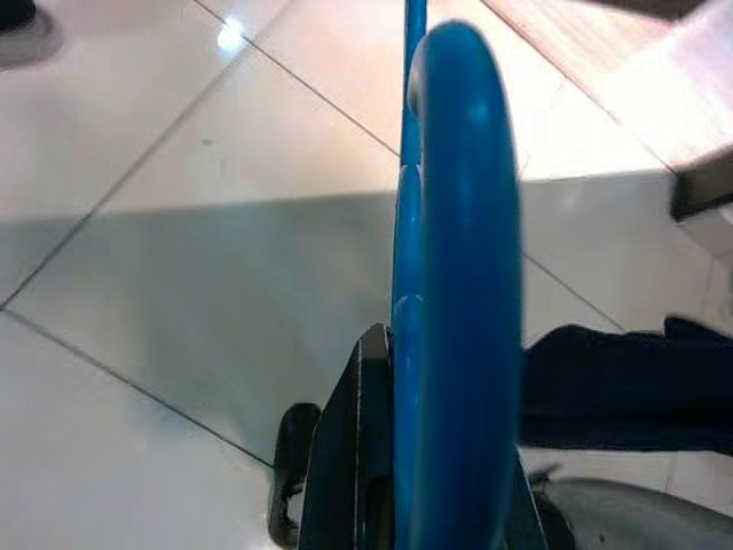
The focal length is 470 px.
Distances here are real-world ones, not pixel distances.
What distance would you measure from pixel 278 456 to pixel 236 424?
0.070 m

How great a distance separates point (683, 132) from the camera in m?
1.016

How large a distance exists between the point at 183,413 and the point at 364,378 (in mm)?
595

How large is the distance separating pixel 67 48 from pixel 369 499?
80.3 cm

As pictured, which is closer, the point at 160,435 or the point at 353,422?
the point at 353,422

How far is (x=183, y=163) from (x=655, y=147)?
3.084 ft

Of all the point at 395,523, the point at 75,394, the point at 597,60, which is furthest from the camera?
the point at 597,60

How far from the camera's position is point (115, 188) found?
62.6 centimetres

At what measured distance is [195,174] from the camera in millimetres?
667

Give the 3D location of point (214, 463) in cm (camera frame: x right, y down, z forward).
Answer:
(-19.2, 23.8, 59.1)

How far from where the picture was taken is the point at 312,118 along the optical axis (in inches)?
29.11

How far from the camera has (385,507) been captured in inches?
2.45

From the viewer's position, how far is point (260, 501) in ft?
1.985

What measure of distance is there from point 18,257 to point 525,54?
3.071 feet

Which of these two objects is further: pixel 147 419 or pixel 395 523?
pixel 147 419

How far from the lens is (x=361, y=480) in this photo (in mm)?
64

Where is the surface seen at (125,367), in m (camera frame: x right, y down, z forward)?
(-0.303, 0.116, 0.587)

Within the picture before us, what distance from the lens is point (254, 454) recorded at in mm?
614

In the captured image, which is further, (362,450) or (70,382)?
(70,382)

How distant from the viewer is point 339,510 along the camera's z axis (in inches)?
2.45

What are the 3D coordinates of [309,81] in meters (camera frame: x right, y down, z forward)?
(-0.093, -0.314, 0.756)

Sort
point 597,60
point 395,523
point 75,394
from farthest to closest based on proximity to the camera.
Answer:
point 597,60
point 75,394
point 395,523

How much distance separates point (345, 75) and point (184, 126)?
0.904ft
